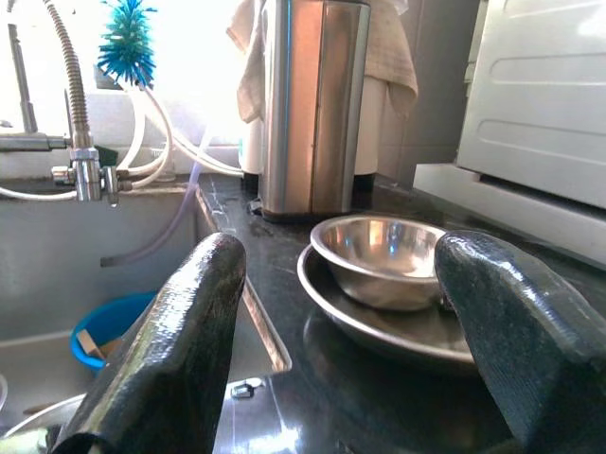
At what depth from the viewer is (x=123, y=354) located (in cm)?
5.9

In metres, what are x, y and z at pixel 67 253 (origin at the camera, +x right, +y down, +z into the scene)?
(-0.315, 0.044, 0.505)

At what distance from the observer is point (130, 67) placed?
1.204ft

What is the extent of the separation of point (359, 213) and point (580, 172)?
0.25 meters

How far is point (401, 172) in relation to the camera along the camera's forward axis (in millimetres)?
751

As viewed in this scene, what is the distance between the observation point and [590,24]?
0.40 metres

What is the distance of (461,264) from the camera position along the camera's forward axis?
0.09 meters

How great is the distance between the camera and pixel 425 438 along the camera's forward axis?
16.4cm

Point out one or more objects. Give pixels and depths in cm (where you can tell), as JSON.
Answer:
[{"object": "plate", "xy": [387, 325]}, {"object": "tall steel canister", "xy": [309, 103], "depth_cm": 38.8}, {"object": "steel bowl", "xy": [383, 254], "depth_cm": 29.7}]

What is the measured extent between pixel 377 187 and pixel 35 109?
47.1 centimetres

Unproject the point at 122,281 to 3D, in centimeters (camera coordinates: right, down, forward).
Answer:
(-25.8, 8.6, 54.2)

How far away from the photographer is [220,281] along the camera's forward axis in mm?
75

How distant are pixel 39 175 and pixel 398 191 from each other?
501mm

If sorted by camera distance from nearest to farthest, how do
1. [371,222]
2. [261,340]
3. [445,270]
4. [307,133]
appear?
1. [445,270]
2. [261,340]
3. [371,222]
4. [307,133]

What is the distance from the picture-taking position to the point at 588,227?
1.351ft

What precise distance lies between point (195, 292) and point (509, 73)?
54.9cm

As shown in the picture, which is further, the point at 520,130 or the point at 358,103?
the point at 520,130

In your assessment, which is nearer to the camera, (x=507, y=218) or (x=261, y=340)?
(x=261, y=340)
